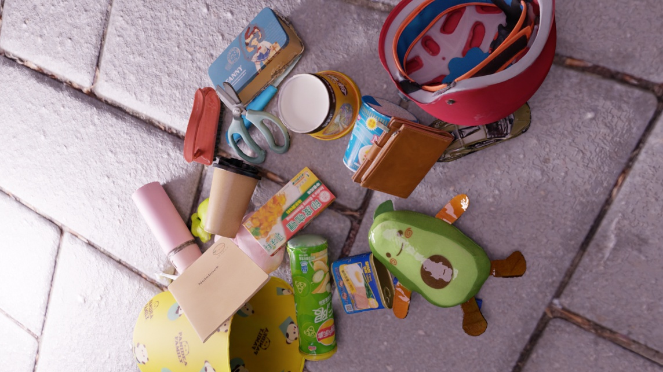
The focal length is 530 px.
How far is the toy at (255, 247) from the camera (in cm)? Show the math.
Edges: (241, 225), (280, 264)
Actual size across the line of sight ≈ 10.5 cm
Size in pixels = √((280 − 241)² + (264 − 225)²) = 55 px
Distance from the camera = focal length × actual size ÷ size in pixels = 530 × 10.5 ÷ 55 = 101.2 cm
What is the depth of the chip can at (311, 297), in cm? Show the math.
Edges: (306, 234), (317, 360)
Actual size across the line of sight ≈ 22.5 cm
Size in pixels = √((317 − 306)² + (360 − 234)²) = 126 px
Distance from the camera = focal length × actual size ÷ size in pixels = 530 × 22.5 ÷ 126 = 94.6 cm
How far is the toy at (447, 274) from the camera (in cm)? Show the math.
Edges: (374, 256), (524, 256)
Actual size across the line of sight ≈ 23.6 cm
Size in pixels = 524 − 374 = 150 px
Distance from the camera = focal length × actual size ÷ size in pixels = 530 × 23.6 ÷ 150 = 83.4 cm
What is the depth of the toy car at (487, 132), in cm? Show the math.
Edges: (429, 126), (530, 107)
Actual size across the line of sight ≈ 15.5 cm
Size in pixels = √((530 − 429)² + (126 − 107)²) = 103 px
Distance from the camera = focal length × actual size ÷ size in pixels = 530 × 15.5 ÷ 103 = 79.8 cm
